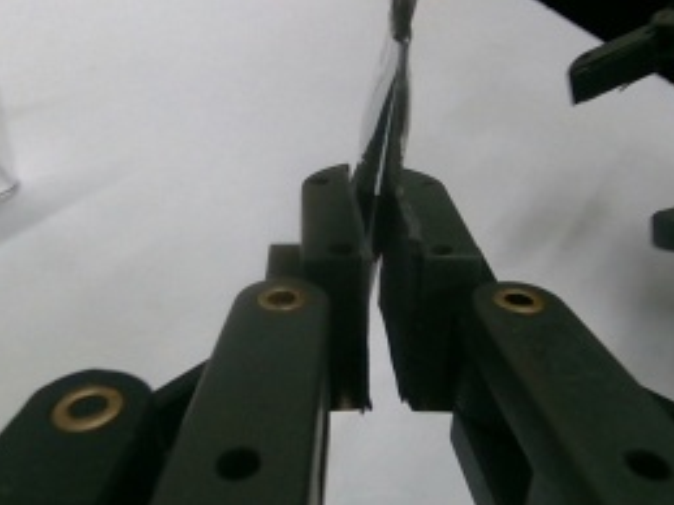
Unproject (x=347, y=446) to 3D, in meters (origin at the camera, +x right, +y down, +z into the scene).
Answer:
(0.004, 0.075, 0.216)

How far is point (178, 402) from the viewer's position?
0.072 m

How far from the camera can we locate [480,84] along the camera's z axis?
1.322 feet

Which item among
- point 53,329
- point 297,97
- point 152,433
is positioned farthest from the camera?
point 297,97

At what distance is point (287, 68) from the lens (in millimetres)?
354

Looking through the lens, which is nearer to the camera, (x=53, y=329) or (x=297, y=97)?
(x=53, y=329)

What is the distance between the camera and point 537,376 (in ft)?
0.208

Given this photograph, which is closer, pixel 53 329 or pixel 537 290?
pixel 537 290

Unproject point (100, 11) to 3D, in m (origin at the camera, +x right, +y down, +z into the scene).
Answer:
(-0.142, -0.145, 0.342)

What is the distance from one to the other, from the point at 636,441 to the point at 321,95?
31.7 centimetres

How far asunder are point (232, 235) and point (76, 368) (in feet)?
0.296

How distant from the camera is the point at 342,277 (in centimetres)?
8.7

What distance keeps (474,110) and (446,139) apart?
4.4 cm

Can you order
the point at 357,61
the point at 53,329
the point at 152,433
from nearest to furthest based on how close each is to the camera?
1. the point at 152,433
2. the point at 53,329
3. the point at 357,61

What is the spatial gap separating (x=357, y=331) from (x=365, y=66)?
32.1cm

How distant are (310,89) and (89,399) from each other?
30.7 cm

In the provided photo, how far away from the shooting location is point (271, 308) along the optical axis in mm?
77

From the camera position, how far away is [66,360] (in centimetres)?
20.8

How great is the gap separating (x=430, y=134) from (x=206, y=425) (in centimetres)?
31.6

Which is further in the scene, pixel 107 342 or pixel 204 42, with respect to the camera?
pixel 204 42

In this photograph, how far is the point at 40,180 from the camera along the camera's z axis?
10.01 inches

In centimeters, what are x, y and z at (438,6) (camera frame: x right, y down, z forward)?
(8.2, -19.7, 45.8)

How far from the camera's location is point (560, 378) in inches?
2.48
